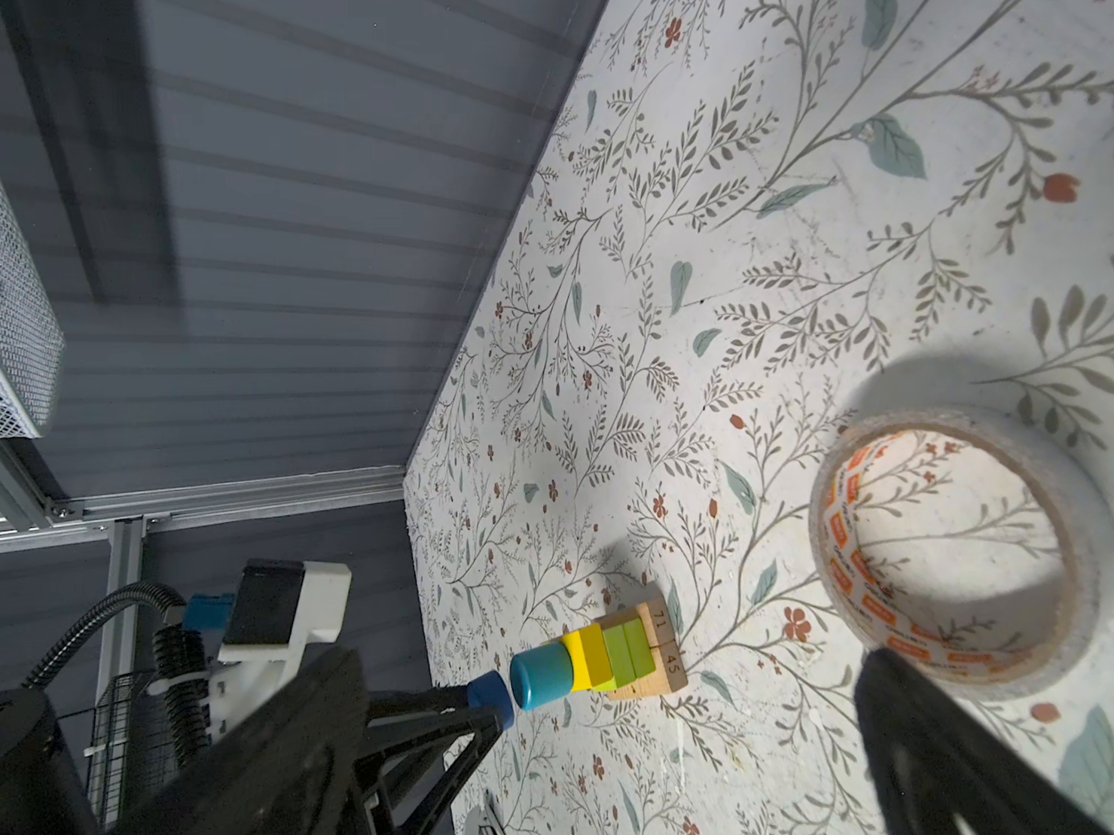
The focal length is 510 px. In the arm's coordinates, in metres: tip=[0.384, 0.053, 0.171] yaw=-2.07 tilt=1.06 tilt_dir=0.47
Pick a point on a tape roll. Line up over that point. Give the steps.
Tape roll: at (961, 523)
Where the gripper would land: (966, 543)
Offset right in the image ≈ -0.001 m
Offset up in the image ≈ 0.006 m
Image right, in the arm's axes = (cos(yaw), sin(yaw)) = (cos(-2.07), sin(-2.07)) = (-0.479, -0.878)
Image up, in the arm's axes = (-sin(yaw), cos(yaw)) = (0.878, -0.479)
Move = offset right * image right + offset up * image up = -0.001 * (-0.479, -0.878) + 0.006 * (0.878, -0.479) = (0.006, -0.002) m
Goal = tip + move = (0.384, 0.053) + (0.006, -0.002) = (0.390, 0.051) m
Distance to move = sqrt(0.006^2 + (-0.002)^2) = 0.006 m
Lined up to begin with (within 0.02 m)? 0.006 < 0.02, so yes
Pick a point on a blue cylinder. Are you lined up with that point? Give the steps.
Blue cylinder: at (544, 677)
Where the gripper would land: (966, 543)
Offset right in the image ≈ -0.189 m
Offset up in the image ≈ -0.097 m
Image right, in the arm's axes = (cos(yaw), sin(yaw)) = (cos(-2.07), sin(-2.07)) = (-0.479, -0.878)
Image up, in the arm's axes = (-sin(yaw), cos(yaw)) = (0.878, -0.479)
Move = offset right * image right + offset up * image up = -0.189 * (-0.479, -0.878) + (-0.097) * (0.878, -0.479) = (0.005, 0.212) m
Goal = tip + move = (0.384, 0.053) + (0.005, 0.212) = (0.389, 0.265) m
Distance to move = sqrt(0.005^2 + 0.212^2) = 0.212 m
Lined up (within 0.02 m)? 0.212 >= 0.02, so no
